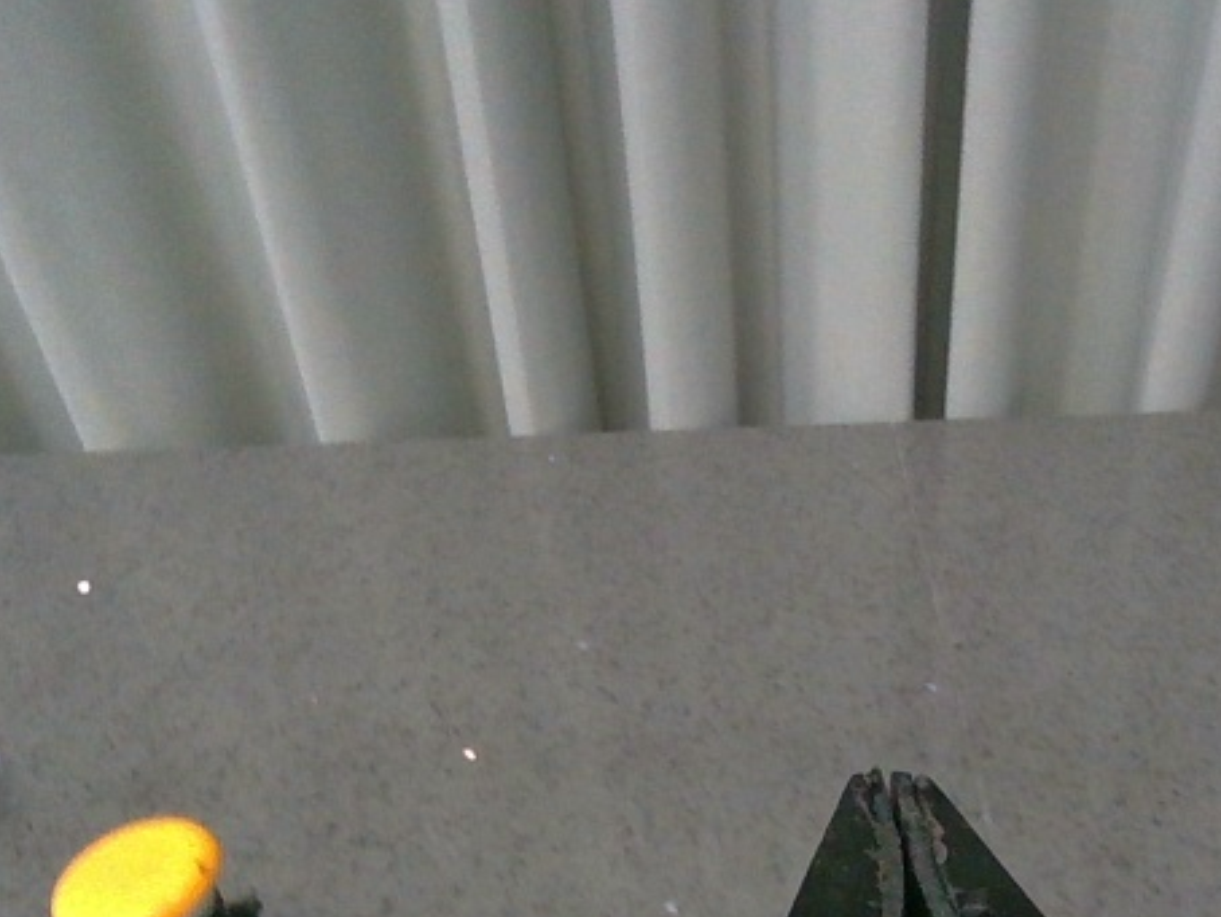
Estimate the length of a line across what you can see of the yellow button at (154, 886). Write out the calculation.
True span ≈ 3.8 cm
Opposite edges: (57, 886), (213, 886)
Span in pixels = 213 - 57 = 156 px
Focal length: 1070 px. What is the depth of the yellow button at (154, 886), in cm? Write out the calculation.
Distance from the camera = focal length * true span / span in pixels = 1070 * 3.8 / 156 = 26.1 cm
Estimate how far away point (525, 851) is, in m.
0.379
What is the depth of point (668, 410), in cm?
65.8
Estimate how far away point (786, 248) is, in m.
0.620
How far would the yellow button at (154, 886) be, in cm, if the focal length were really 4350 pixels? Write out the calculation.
Distance from the camera = focal length * true span / span in pixels = 4350 * 3.8 / 156 = 106.0 cm
